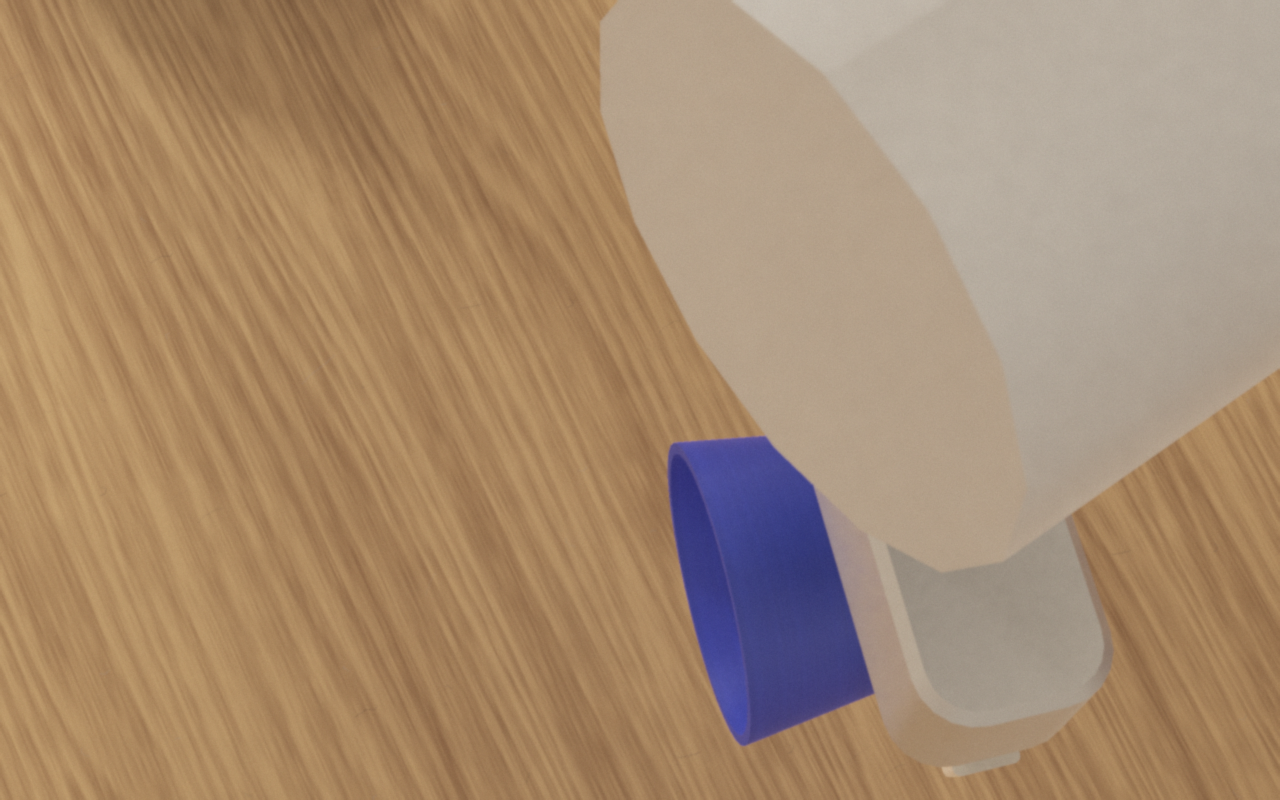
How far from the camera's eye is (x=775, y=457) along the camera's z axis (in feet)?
1.994

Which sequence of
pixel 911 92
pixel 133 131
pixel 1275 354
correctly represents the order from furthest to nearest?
1. pixel 133 131
2. pixel 1275 354
3. pixel 911 92

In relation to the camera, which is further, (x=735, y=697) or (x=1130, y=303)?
(x=735, y=697)

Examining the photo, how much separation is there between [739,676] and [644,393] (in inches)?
5.38

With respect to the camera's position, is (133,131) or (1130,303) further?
(133,131)

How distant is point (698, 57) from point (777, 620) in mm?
253

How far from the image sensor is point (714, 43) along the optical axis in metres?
0.352

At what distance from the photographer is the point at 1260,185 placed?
0.343m

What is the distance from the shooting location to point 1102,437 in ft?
1.141

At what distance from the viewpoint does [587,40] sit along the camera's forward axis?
79.7 cm

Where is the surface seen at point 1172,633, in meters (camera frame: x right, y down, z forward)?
(0.173, 0.076, 0.761)

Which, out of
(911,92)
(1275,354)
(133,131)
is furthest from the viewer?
(133,131)

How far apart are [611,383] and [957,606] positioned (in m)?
0.271

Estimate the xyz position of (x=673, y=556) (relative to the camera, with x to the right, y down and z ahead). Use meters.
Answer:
(0.011, 0.050, 0.744)

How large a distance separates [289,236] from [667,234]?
1.207 ft

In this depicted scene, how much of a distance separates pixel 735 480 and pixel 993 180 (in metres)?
0.279

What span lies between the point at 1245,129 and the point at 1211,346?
3.3cm

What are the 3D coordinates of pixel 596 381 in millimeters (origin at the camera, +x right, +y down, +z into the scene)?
(-14, -6, 759)

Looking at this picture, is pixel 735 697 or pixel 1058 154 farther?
pixel 735 697

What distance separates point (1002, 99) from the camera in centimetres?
33.0

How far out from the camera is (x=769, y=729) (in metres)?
0.608

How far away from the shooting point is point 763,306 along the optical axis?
15.41 inches

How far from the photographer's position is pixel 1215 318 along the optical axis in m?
0.351
